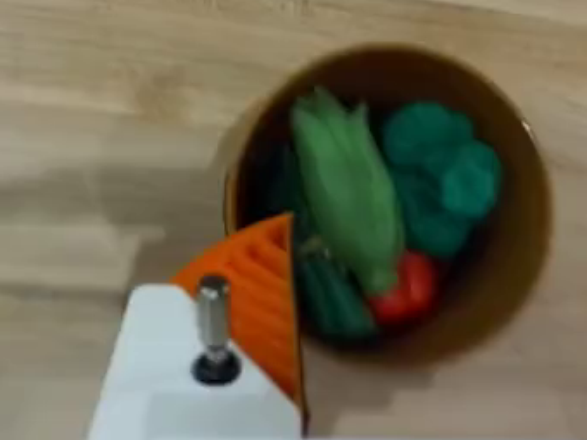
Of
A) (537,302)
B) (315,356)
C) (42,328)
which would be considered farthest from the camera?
(537,302)

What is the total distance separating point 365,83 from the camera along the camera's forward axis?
27.9 centimetres

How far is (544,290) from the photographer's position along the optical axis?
0.373m

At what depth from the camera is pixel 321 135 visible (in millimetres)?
256

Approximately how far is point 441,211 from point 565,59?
187 millimetres

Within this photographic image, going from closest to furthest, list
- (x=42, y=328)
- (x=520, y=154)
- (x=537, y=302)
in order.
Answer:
(x=520, y=154)
(x=42, y=328)
(x=537, y=302)

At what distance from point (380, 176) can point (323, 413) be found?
0.484 feet

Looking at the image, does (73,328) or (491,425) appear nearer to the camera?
(73,328)

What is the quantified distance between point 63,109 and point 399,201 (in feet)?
0.584

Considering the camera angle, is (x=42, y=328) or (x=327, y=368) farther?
(x=327, y=368)

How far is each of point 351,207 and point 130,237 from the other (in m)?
0.129

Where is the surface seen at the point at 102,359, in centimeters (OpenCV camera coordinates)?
(-9.6, 7.0, 31.6)

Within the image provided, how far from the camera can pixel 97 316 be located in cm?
31.8

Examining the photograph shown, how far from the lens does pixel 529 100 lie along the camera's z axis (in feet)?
1.256

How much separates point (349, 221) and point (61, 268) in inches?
6.04

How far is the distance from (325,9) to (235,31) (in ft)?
0.178

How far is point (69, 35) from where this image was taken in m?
0.327

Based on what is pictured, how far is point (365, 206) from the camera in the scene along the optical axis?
0.255 meters

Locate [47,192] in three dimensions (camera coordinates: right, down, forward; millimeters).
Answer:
(-124, -14, 318)

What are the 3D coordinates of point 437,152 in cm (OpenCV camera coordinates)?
(6.0, -2.8, 26.0)

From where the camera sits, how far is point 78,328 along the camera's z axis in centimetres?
31.5

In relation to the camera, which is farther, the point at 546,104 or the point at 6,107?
the point at 546,104

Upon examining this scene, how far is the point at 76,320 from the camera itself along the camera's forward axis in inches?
12.41
